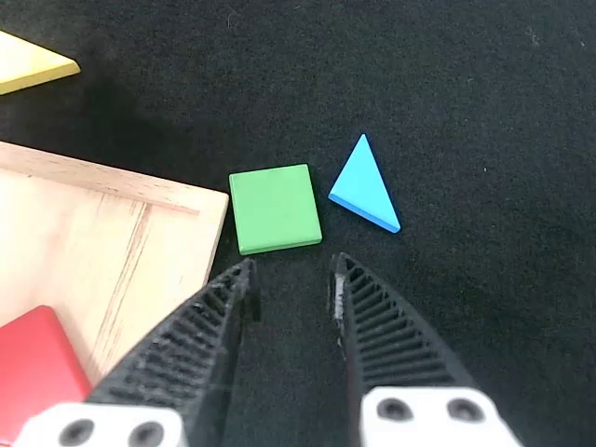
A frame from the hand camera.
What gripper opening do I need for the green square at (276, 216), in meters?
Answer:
Somewhere near 0.035 m.
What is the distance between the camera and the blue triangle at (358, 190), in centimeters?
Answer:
Looks like 18.7 cm.
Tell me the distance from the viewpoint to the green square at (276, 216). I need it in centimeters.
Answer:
It's roughly 18.0 cm from the lens.
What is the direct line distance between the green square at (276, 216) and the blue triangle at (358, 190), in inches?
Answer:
Close to 1.5 in.
